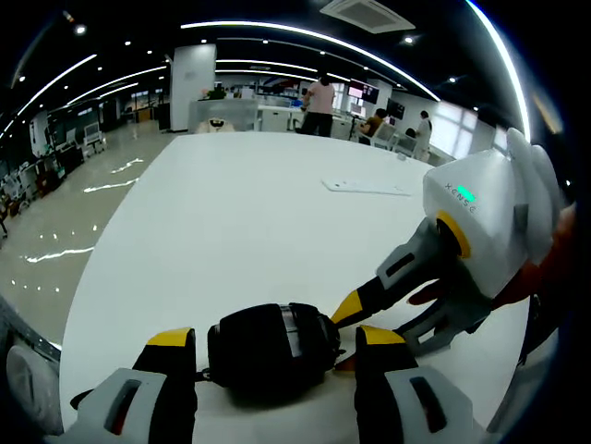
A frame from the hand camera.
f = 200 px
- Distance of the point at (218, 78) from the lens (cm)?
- Roughly 447.5 centimetres.
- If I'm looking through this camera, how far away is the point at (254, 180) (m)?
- That's 0.405 metres.
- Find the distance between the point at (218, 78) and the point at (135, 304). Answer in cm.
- Roughly 685.5 centimetres.
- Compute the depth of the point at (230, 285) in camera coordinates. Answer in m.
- Close to 0.207 metres.
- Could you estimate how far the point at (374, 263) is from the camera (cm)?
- I'd estimate 26.1 centimetres.
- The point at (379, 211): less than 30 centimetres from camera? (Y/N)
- N.
